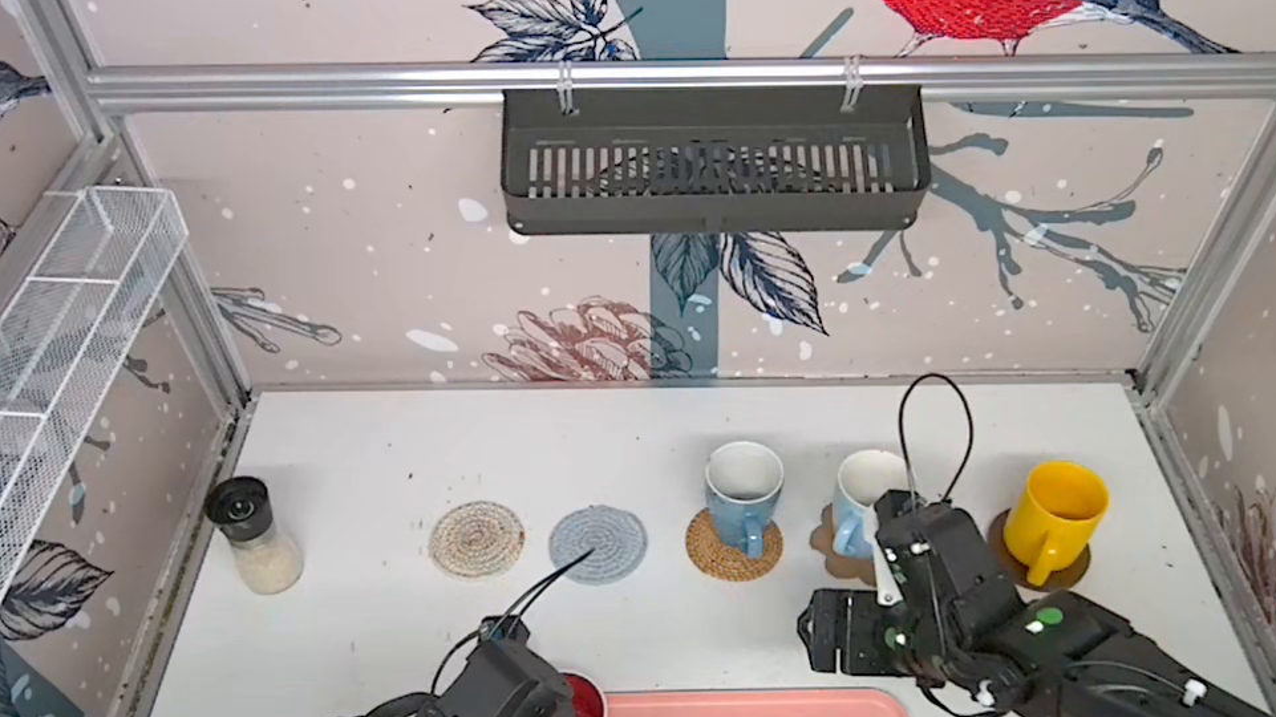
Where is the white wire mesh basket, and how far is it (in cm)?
(114, 243), 93.9 cm
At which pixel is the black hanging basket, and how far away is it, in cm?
(708, 163), 107.3 cm
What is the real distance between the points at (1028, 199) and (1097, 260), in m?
0.132
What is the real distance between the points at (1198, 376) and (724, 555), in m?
0.650
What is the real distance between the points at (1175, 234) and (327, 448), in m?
1.032
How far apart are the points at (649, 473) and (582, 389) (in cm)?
18.8
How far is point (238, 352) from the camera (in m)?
1.238
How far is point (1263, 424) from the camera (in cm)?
110.6
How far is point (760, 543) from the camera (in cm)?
97.3
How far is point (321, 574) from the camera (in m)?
1.063
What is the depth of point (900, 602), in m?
0.668
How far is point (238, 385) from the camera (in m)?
1.255
